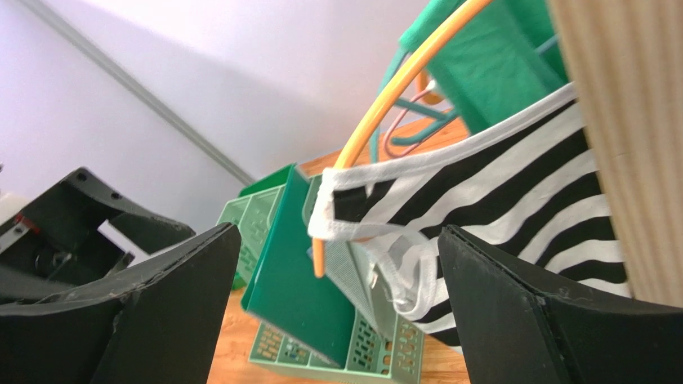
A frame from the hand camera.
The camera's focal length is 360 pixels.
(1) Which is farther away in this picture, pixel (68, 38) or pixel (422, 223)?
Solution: I'd go with pixel (68, 38).
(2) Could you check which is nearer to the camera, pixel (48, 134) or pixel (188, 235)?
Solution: Pixel (188, 235), it seems.
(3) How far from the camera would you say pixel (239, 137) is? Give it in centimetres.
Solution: It's about 119.2 cm away.
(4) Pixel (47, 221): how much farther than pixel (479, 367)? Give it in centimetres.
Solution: About 17.8 cm.
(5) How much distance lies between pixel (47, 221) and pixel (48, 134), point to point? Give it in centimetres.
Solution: Roughly 79.8 cm in a straight line.
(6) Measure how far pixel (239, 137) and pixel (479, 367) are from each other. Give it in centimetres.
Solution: Looks like 117.1 cm.
